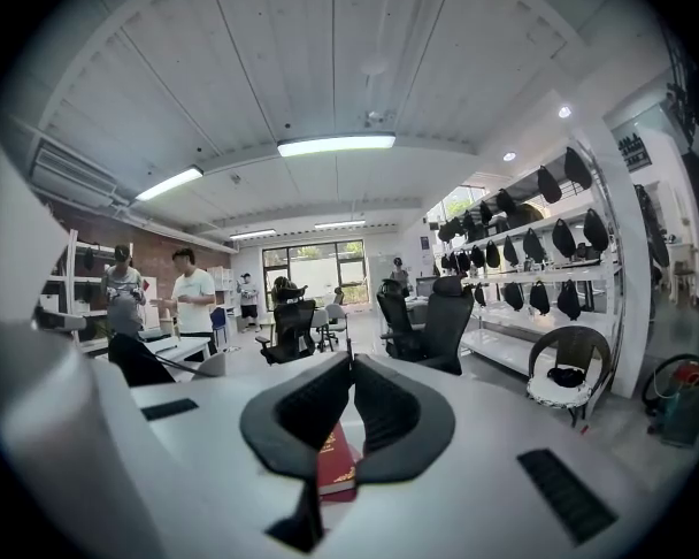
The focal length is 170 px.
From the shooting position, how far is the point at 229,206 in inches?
114.27

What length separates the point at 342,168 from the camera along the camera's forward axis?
234.3cm

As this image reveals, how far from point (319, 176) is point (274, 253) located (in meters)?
2.608

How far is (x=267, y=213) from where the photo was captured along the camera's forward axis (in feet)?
11.432

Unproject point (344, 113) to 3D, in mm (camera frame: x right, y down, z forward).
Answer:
(-68, -1714, 1342)

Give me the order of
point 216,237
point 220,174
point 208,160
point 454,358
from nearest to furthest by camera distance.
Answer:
point 454,358
point 208,160
point 220,174
point 216,237

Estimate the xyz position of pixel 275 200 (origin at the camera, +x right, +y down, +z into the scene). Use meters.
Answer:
(-1.478, -1.539, 3.074)

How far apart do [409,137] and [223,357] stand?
2.875m

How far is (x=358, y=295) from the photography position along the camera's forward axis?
4.368 metres

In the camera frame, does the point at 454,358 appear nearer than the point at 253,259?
Yes

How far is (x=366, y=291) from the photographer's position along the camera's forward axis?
4.365 meters

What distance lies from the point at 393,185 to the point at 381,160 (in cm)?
84.7

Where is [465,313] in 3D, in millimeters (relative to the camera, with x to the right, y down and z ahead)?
(793, 244, 1048)

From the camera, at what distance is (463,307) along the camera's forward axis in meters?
1.073

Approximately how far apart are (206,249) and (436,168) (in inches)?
229.06

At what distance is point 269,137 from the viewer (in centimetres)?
153.1

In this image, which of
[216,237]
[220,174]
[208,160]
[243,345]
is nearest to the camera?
[208,160]

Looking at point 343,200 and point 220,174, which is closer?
point 220,174

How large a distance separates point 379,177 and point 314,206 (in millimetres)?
1552

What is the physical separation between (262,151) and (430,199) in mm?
3317

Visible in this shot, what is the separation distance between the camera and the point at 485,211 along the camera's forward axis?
1.361 m

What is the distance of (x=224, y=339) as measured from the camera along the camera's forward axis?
3464 mm

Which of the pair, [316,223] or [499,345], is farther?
[316,223]
